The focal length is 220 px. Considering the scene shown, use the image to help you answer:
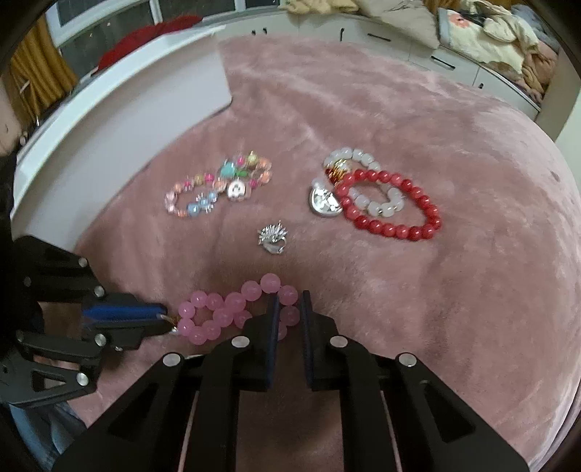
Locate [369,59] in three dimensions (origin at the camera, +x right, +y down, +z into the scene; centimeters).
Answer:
(11.3, -26.3, 22.8)

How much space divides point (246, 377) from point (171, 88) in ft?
0.720

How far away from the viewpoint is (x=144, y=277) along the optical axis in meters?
0.130

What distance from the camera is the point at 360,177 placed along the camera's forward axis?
0.513 ft

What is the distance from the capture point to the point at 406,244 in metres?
0.130

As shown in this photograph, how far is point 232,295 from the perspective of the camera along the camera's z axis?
12.5 centimetres

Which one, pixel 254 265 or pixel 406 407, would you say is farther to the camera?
pixel 254 265

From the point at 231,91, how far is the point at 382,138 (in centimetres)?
18.6

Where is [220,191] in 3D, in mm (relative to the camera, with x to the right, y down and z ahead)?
(-53, -37, 159)

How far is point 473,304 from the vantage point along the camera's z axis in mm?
90

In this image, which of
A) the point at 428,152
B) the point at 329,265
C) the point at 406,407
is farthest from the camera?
the point at 428,152

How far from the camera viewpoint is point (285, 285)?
0.128 meters

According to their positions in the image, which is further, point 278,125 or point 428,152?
point 278,125

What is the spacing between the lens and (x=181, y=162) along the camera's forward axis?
17.3 centimetres

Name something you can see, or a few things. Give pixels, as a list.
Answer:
- bracelet (232, 312)

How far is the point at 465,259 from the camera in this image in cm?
10.6

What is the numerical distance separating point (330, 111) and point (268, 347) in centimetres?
20.5

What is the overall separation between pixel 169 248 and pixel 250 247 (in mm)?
60
